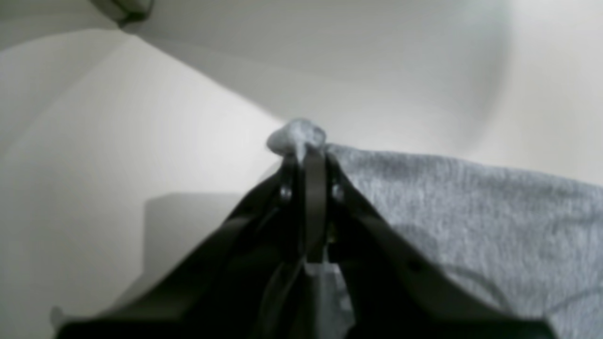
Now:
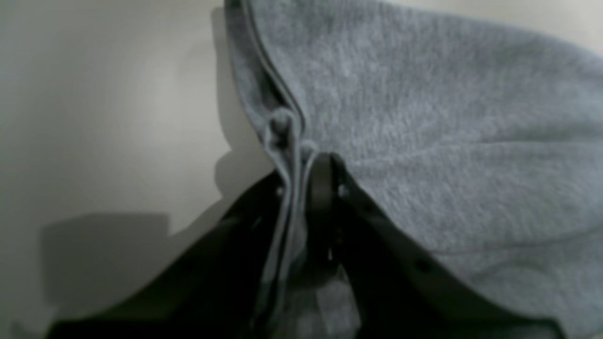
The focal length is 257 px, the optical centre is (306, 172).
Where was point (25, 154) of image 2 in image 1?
out of view
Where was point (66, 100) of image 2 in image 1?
out of view
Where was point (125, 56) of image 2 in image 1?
out of view
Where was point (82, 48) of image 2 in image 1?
out of view
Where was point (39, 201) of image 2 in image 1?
out of view
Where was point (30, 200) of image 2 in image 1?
out of view
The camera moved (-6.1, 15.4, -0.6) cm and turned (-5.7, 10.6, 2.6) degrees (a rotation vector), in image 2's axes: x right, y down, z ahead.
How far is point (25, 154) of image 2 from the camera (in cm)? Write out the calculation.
Match in image 1: out of view, so can't triangulate
Depth ≈ 10.4 cm
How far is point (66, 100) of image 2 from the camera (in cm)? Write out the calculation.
Match in image 1: out of view, so can't triangulate
Depth ≈ 10.5 cm
